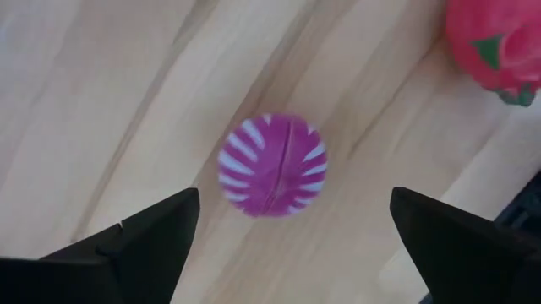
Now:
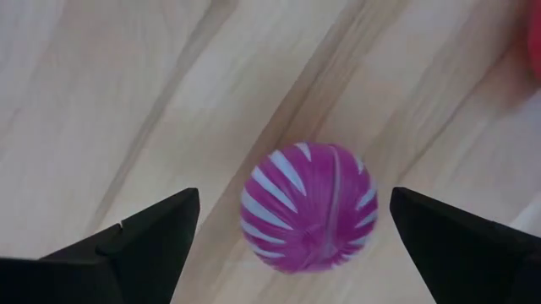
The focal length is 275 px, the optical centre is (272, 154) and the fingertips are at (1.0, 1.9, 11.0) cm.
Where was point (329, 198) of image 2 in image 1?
[284, 151]
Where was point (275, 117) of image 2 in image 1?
[249, 94]
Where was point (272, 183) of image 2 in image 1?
[241, 141]
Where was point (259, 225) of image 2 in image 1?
[232, 176]
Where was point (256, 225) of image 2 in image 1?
[229, 176]
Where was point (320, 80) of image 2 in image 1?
[287, 60]
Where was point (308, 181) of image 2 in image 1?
[268, 139]
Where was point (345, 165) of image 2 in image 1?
[297, 128]
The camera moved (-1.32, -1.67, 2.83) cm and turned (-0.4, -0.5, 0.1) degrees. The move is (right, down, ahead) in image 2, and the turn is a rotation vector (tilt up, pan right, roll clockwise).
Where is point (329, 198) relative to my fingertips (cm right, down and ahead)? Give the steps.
In image 1: (284, 151)
Lens distortion: small
Without the rotation = (284, 151) rotated by (0.4, 0.5, -0.1) degrees = (286, 149)
Shift in y = 149 - 198 = -49 px
Pixels from centre = 149 - 154 = -5 px
Depth = (focal length * move down - pixels from centre * move ahead) / shift = (275 * (-1.67) - (-5) * 2.83) / (-49) = (-459.25 - (-14.15)) / (-49) = -445.1 / (-49) = 9.1 cm
Right of the camera = (x - centre x) * depth / focal length = (329 - 272) * 9.1 / 275 = 1.9 cm
Down from the camera = (y - centre y) * depth / focal length = (198 - 154) * 9.1 / 275 = 1.5 cm
Offset = (right, down, depth) - fingertips = (1.9, 1.5, 9.1) - (1.0, 1.9, 11.0) = (0.9, -0.4, -1.9) cm
Would closing now pinch that exact spot? maybe
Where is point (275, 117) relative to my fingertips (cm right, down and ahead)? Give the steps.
In image 1: (249, 94)
Lens distortion: small
Without the rotation = (249, 94) rotated by (0.4, 0.5, -0.1) degrees = (251, 92)
Shift in y = 92 - 117 = -25 px
Pixels from centre = 92 - 154 = -62 px
Depth = (focal length * move down - pixels from centre * move ahead) / shift = (275 * (-1.67) - (-62) * 2.83) / (-25) = (-459.25 - (-175.46)) / (-25) = -283.79 / (-25) = 11.4 cm
Right of the camera = (x - centre x) * depth / focal length = (275 - 272) * 11.4 / 275 = 0.1 cm
Down from the camera = (y - centre y) * depth / focal length = (117 - 154) * 11.4 / 275 = -1.5 cm
Offset = (right, down, depth) - fingertips = (0.1, -1.5, 11.4) - (1.0, 1.9, 11.0) = (-0.9, -3.4, 0.4) cm
Would closing now pinch that exact spot? no
